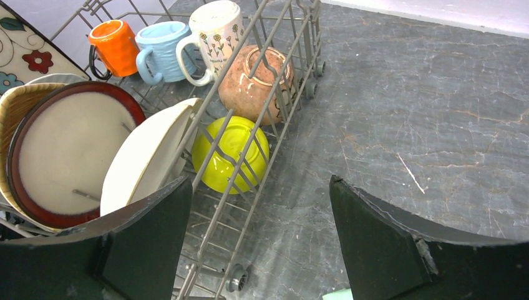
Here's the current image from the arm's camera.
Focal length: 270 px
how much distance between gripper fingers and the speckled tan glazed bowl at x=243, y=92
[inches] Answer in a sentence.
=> The gap between the jaw tips and the speckled tan glazed bowl at x=243, y=92 is about 10.0 inches.
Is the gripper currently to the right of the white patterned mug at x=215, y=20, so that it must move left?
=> Yep.
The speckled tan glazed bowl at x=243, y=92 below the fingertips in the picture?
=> Nope.
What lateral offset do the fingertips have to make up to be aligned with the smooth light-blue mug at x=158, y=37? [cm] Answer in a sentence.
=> Seen from the wrist camera, the smooth light-blue mug at x=158, y=37 is offset from the fingertips by 18.6 centimeters left.
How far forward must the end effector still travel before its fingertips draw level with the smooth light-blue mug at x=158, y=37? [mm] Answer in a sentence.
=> Measured along the approach axis, the fingertips are short of the smooth light-blue mug at x=158, y=37 by 378 millimeters.
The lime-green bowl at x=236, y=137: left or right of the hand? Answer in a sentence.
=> Measured against the claw, the lime-green bowl at x=236, y=137 lies left.
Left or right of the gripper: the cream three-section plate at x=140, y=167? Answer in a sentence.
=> With respect to the fingers, the cream three-section plate at x=140, y=167 is located on the left.
